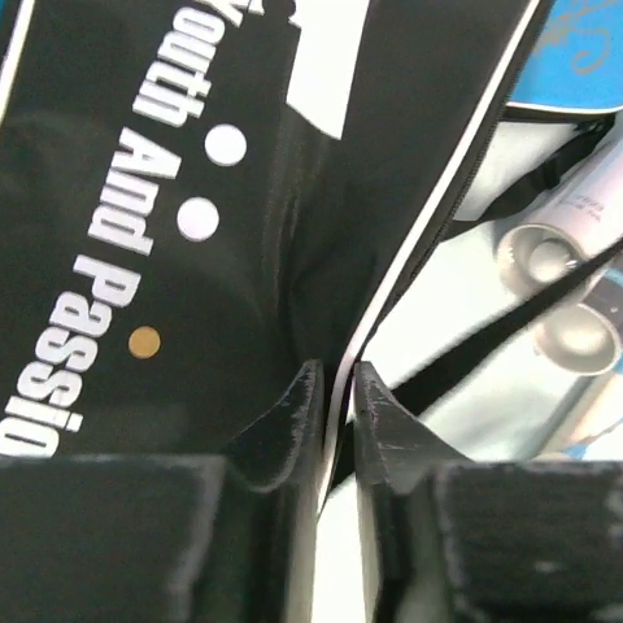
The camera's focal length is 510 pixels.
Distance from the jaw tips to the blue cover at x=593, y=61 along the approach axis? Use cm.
Looks like 32.7 cm.

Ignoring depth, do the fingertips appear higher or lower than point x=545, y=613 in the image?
In the image, the fingertips appear higher than point x=545, y=613.

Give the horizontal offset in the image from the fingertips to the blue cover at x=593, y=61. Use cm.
Close to 20.0 cm right.

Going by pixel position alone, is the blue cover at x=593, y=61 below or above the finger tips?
In the picture, the blue cover at x=593, y=61 is above the finger tips.

